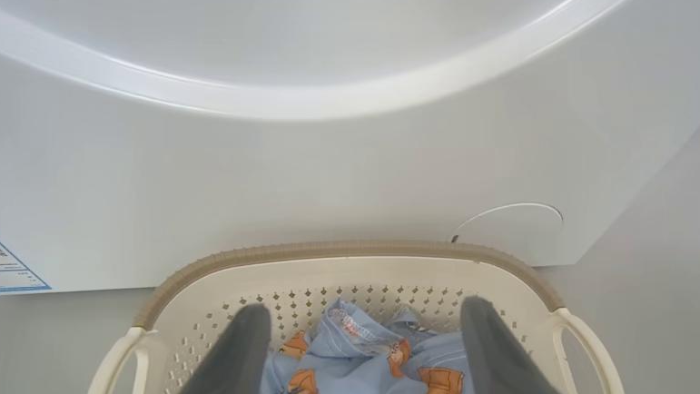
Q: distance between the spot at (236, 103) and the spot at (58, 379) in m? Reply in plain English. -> approx 0.306 m
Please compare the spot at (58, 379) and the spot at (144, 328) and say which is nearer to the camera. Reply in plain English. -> The spot at (144, 328) sits closer.
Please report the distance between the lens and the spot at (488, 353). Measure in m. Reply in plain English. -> Roughly 0.082 m from the viewpoint.
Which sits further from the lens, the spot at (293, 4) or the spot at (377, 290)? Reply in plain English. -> The spot at (377, 290) is the farther one.
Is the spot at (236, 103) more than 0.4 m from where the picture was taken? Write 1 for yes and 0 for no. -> 0
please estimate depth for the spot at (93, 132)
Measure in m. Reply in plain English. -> About 0.280 m.
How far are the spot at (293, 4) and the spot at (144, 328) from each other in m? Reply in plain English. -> Roughly 0.211 m.
